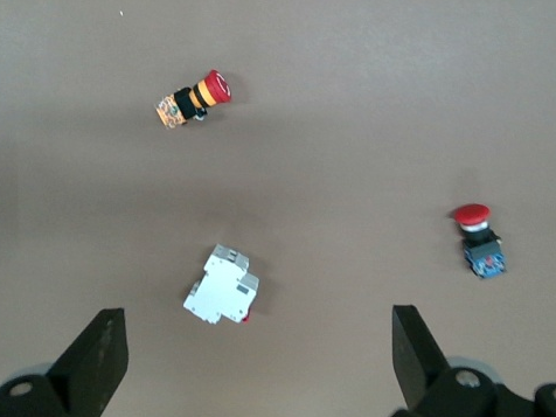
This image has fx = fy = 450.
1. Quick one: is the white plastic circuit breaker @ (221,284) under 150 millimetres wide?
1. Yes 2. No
1
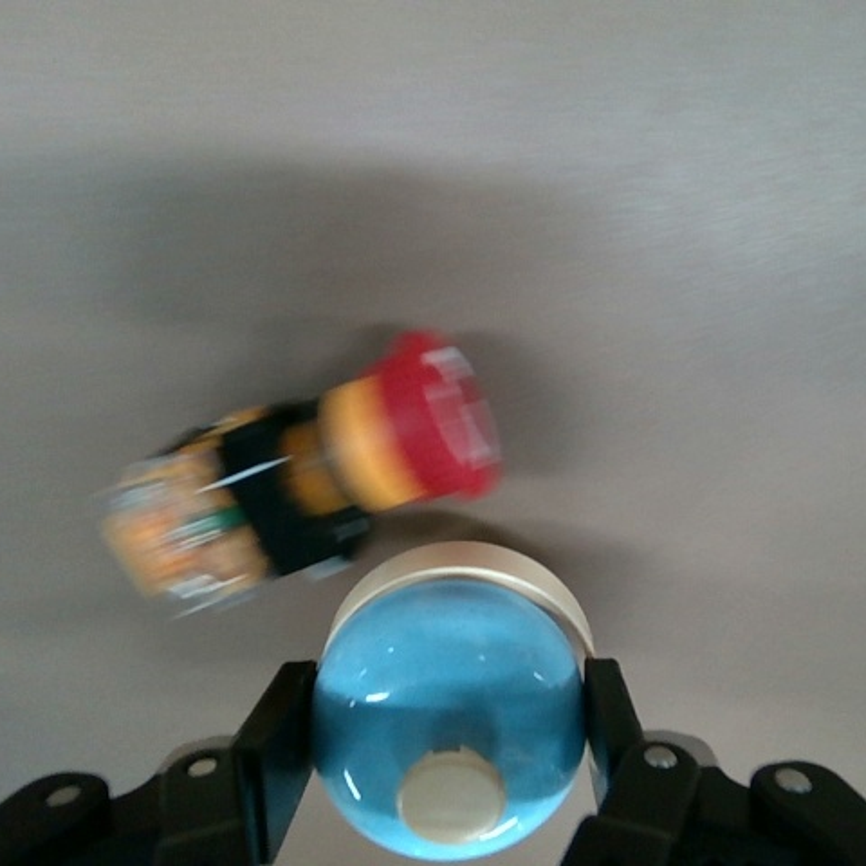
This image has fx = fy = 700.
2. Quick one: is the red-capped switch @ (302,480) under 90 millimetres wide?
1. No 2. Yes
2
